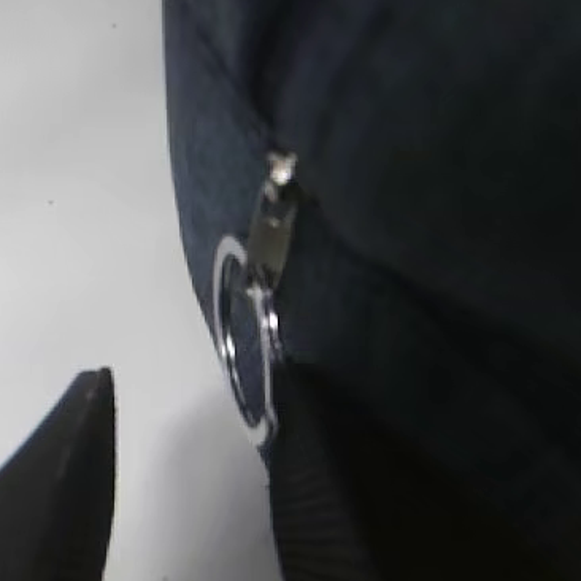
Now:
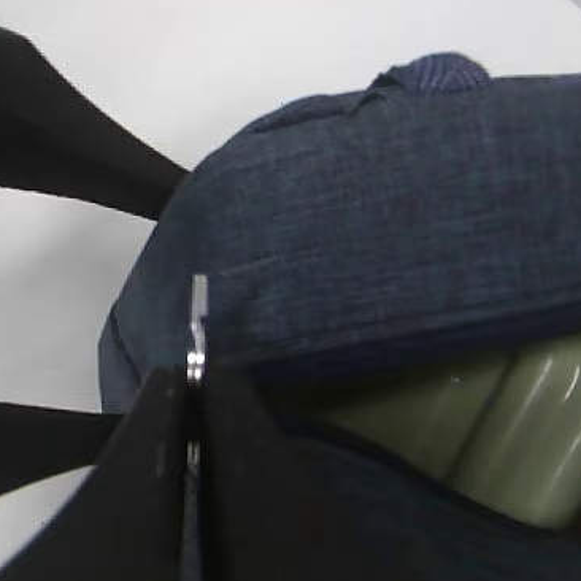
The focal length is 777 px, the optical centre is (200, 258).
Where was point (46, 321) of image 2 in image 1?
[44, 212]
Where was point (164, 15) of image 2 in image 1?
out of view
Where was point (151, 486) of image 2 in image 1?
on the gripper
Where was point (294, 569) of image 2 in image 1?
on the gripper
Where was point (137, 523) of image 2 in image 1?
on the gripper
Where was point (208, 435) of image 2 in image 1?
on the gripper
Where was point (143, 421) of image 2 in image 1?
on the gripper
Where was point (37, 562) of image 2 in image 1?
on the gripper
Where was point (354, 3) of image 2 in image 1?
out of view
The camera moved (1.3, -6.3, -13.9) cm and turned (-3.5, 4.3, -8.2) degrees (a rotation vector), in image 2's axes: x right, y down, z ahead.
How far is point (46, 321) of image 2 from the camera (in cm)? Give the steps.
In image 1: (44, 212)
Lens distortion: small
Corrected for the turn = (44, 212) rotated by (3.5, -4.3, 8.2) degrees = (-7, 136)
Disparity in y = 136 − 321 = -185 px
Pixels from centre = 136 − 258 = -122 px
Depth = (focal length × move down − pixels from centre × move ahead) / disparity = (777 × (-6.3) − (-122) × (-13.9)) / (-185) = (-4895.1 − 1695.8) / (-185) = -6590.9 / (-185) = 35.6 cm
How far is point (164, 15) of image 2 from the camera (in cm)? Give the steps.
In image 1: out of view, so can't triangulate
Estimated depth ≈ 47.2 cm
